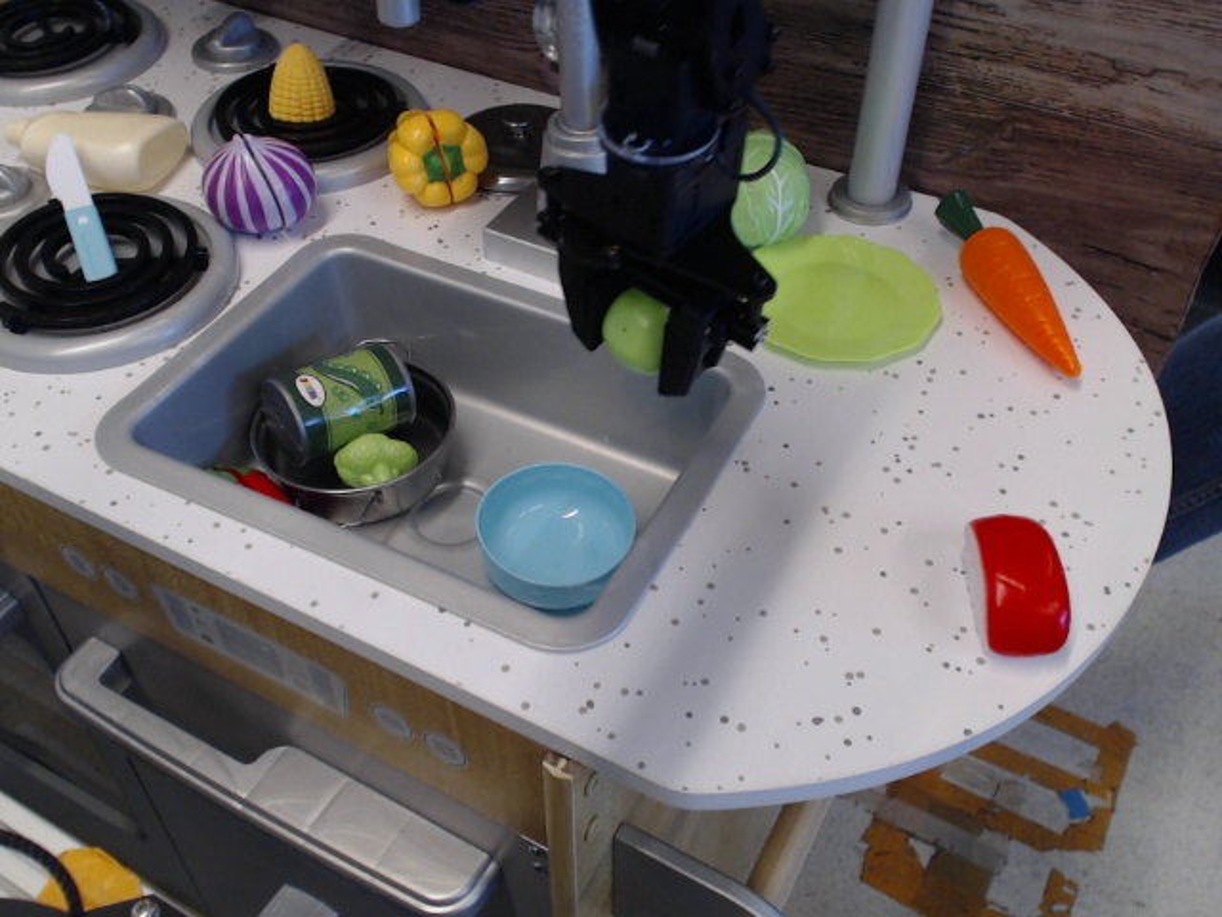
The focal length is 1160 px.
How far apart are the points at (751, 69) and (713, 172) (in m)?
0.04
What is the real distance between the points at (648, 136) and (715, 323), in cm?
7.5
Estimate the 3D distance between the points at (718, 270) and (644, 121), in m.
0.06
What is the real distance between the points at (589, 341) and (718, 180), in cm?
9.2
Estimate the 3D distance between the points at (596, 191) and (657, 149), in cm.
6.0
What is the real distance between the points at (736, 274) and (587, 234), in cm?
6.4
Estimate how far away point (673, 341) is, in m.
0.42
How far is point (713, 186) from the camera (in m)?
0.40
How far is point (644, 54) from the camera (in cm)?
35.0
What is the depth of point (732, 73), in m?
0.35
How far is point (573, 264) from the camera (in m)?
0.43
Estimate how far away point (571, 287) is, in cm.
44.4
